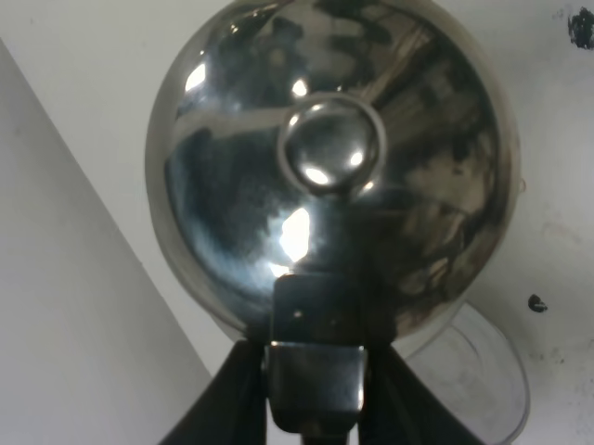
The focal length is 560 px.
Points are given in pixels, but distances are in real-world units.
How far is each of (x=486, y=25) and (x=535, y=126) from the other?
0.138 feet

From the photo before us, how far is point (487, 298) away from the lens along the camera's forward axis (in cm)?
25.3

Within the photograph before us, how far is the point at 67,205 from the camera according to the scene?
1.527 ft

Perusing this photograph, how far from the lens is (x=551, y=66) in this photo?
206 mm

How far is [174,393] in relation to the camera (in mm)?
483

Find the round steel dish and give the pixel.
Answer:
(492,375)

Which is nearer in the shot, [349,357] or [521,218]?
[349,357]

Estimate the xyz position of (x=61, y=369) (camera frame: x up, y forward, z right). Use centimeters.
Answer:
(-11.2, 43.0, -17.6)

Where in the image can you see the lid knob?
(331,149)

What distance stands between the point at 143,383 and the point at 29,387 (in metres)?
0.091

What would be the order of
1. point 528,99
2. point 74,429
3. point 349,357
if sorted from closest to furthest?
point 349,357 < point 528,99 < point 74,429

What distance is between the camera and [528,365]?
253 mm

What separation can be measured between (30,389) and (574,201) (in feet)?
1.234

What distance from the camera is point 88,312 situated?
1.501ft

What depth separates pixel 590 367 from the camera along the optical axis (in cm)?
23.5

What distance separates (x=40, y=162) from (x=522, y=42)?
38.1cm

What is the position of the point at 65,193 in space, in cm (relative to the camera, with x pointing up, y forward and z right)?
(2.3, 46.5, -18.8)

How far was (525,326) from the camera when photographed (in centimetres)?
24.6
